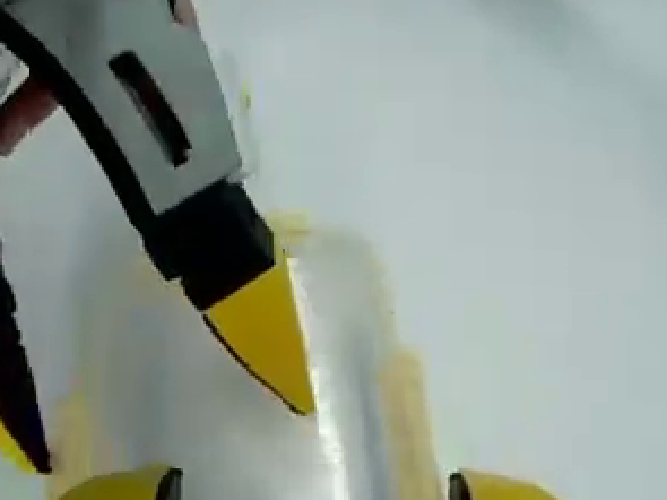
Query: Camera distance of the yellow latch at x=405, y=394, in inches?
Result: 8.5
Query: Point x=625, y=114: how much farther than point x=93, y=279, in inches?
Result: 4.2
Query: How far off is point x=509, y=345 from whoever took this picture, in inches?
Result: 9.1
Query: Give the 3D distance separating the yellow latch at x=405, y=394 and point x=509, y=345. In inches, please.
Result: 2.4
